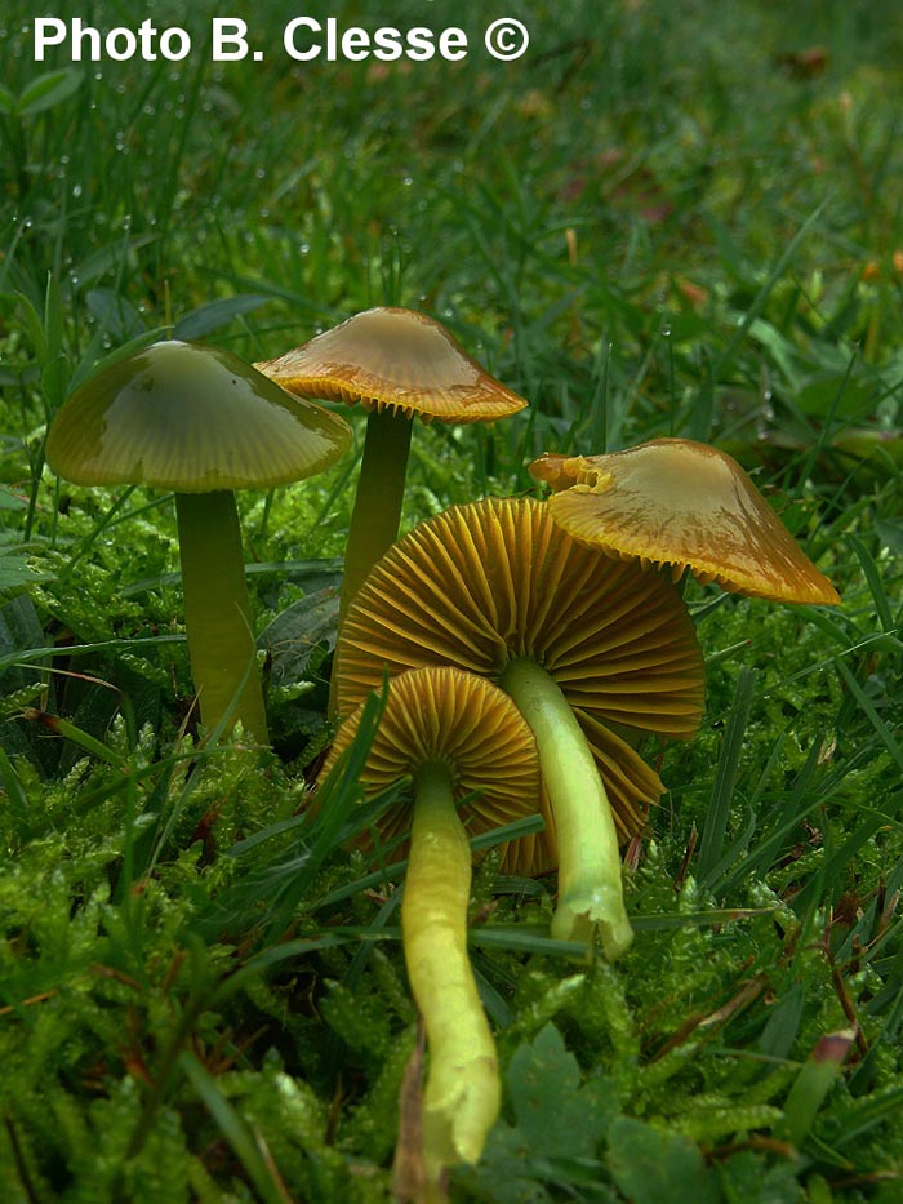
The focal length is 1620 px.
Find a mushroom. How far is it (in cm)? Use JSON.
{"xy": [436, 878], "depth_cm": 14.3}
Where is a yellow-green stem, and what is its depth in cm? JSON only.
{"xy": [448, 983], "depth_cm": 13.5}
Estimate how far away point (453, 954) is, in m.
0.137
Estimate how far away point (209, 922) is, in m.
0.140
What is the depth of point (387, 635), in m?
0.166
